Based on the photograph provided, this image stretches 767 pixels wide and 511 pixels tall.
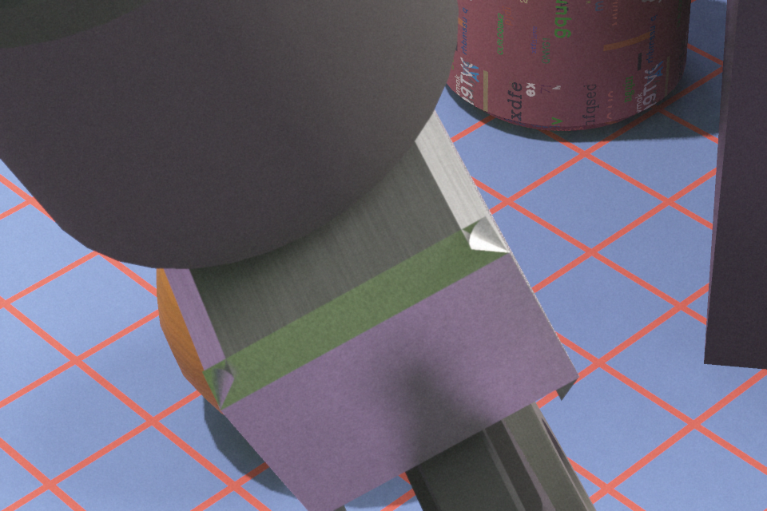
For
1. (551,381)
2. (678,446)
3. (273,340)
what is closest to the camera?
(273,340)

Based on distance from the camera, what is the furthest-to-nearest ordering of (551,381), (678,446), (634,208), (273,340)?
1. (634,208)
2. (678,446)
3. (551,381)
4. (273,340)

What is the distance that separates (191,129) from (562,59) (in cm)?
38.6

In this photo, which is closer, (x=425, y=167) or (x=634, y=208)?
(x=425, y=167)

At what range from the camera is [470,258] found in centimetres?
26.2

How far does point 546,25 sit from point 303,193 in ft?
1.196

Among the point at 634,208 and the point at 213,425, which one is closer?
the point at 213,425

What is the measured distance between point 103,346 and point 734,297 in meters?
0.167

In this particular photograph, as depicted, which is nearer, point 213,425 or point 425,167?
point 425,167

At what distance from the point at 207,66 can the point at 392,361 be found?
0.051m

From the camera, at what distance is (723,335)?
557mm

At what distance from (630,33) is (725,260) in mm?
104

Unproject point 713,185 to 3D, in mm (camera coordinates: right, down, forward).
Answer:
(95, -20, 623)

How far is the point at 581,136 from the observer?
2.111ft

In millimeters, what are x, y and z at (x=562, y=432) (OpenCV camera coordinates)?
(45, 45, 545)

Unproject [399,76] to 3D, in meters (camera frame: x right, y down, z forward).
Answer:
(0.002, -0.022, 0.260)

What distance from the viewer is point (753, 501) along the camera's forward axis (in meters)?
0.525

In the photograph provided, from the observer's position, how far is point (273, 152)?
9.95 inches

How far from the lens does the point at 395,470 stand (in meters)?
0.289

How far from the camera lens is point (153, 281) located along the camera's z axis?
595 mm

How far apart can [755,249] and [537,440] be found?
6.86 inches

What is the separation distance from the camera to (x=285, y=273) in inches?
10.54

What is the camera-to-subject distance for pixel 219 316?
26.8 cm
